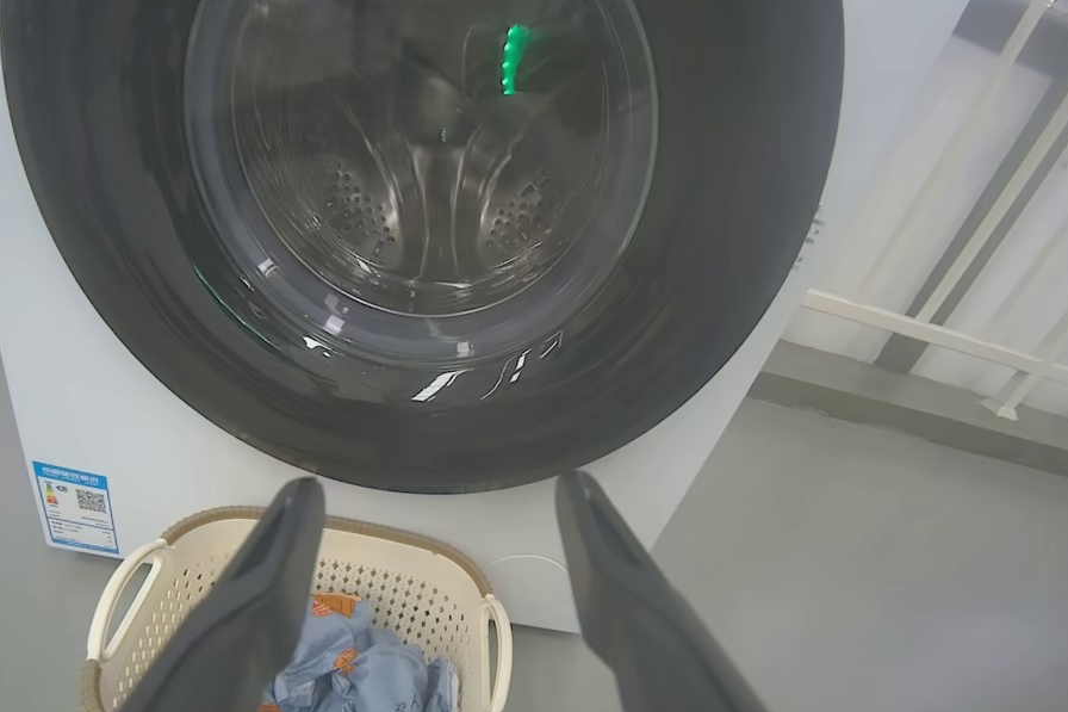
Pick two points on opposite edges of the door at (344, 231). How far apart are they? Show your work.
True span ≈ 47.2 cm
Opposite edges: (49, 231), (807, 231)
Apparent span = 807 − 49 = 758 px
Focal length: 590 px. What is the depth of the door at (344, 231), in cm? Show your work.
Depth = focal length × true span ÷ apparent span = 590 × 47.2 ÷ 758 = 36.7 cm
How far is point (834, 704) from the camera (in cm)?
66.3
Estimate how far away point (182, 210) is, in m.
0.399
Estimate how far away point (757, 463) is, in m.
1.073
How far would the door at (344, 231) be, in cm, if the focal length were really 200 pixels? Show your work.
Depth = focal length × true span ÷ apparent span = 200 × 47.2 ÷ 758 = 12.5 cm
